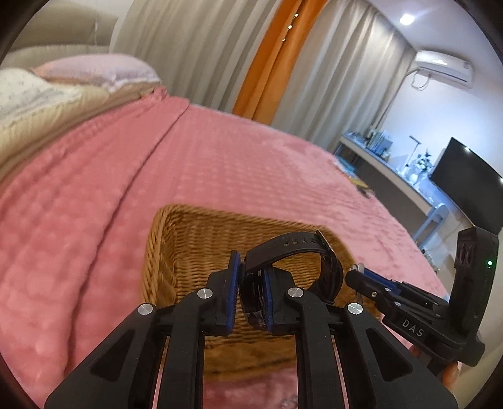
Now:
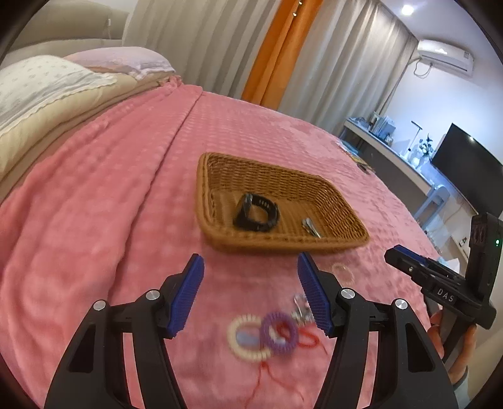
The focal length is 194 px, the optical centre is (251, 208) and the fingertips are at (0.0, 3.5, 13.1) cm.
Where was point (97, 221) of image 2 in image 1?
[37, 306]
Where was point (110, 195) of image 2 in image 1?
[50, 267]
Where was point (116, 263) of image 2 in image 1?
[61, 373]
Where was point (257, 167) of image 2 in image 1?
[240, 224]
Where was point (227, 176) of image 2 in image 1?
[197, 237]
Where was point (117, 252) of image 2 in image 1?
[58, 357]
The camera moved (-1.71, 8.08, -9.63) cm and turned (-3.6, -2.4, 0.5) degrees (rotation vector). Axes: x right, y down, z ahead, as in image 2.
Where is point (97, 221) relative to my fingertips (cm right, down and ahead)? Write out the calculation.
In image 1: (37, 306)
Lens distortion: too large to triangulate
Estimated depth ≈ 18.8 cm
Right of the camera ≈ -19.5 cm
Down from the camera ≈ 1.7 cm
From the fingertips = (right, down, depth) - fingertips = (-19.5, 1.7, 18.8) - (0.0, 3.5, 13.1) = (-19.5, -1.8, 5.7) cm
Between the fingers? no
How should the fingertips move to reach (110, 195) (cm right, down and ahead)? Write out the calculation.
In image 1: (50, 267)
Lens distortion: too large to triangulate
Estimated depth ≈ 22.7 cm
Right of the camera ≈ -20.4 cm
Down from the camera ≈ -1.8 cm
From the fingertips = (right, down, depth) - fingertips = (-20.4, -1.8, 22.7) - (0.0, 3.5, 13.1) = (-20.4, -5.3, 9.6) cm
Between the fingers? no
